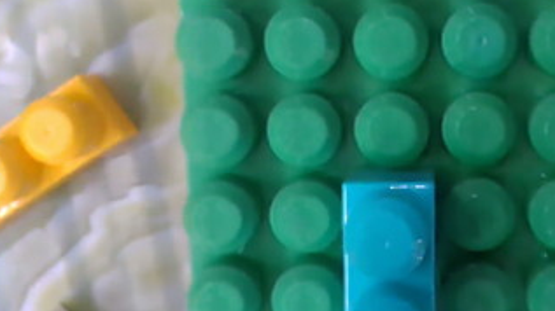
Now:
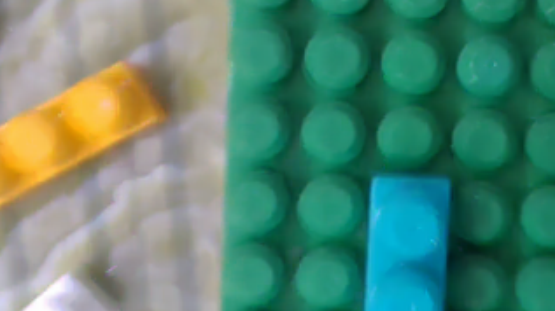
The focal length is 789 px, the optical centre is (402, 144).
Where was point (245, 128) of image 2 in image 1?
[201, 134]
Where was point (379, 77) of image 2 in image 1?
[352, 61]
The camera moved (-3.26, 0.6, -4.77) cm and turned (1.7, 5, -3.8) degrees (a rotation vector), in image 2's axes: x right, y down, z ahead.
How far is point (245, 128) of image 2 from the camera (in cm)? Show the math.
Same point in image 1: (201, 134)
Lens distortion: small
Corrected for the turn = (201, 134) rotated by (-1.7, -5, 3.8) degrees = (126, 141)
Disparity in x = 126 − 245 = -119 px
Pixels from centre = 126 − 402 = -276 px
Depth = (focal length × move right − pixels from centre × move ahead) ÷ disparity = (789 × (-3.26) − (-276) × (-4.77)) ÷ (-119) = (-2572.14 − 1316.52) ÷ (-119) = -3888.66 ÷ (-119) = 32.7 cm
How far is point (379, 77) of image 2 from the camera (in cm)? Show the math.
Same point in image 1: (352, 61)
Lens distortion: small
Corrected for the turn = (352, 61) rotated by (-1.7, -5, 3.8) degrees = (287, 79)
Disparity in x = 287 − 379 = -92 px
Pixels from centre = 287 − 402 = -115 px
Depth = (focal length × move right − pixels from centre × move ahead) ÷ disparity = (789 × (-3.26) − (-115) × (-4.77)) ÷ (-92) = (-2572.14 − 548.55) ÷ (-92) = -3120.69 ÷ (-92) = 33.9 cm
